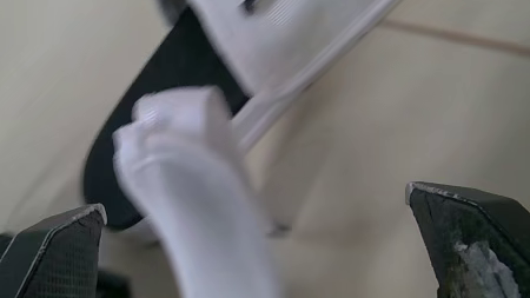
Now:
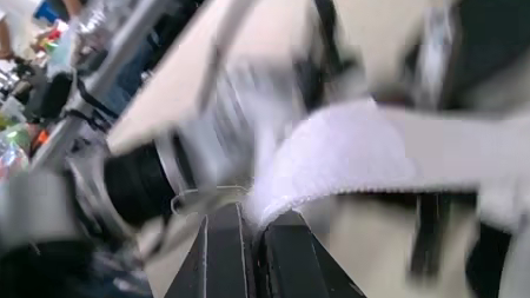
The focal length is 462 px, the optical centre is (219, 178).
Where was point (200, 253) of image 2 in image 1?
on the gripper
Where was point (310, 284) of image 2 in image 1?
on the gripper
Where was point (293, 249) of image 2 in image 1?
on the gripper
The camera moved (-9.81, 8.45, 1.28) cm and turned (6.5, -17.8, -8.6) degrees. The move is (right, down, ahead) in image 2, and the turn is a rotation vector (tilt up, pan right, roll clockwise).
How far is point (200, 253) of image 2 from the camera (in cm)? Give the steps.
In image 1: it moves with the camera, so can't triangulate
Depth ≈ 7.8 cm
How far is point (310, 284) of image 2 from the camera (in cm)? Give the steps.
In image 1: it moves with the camera, so can't triangulate
Depth ≈ 6.8 cm
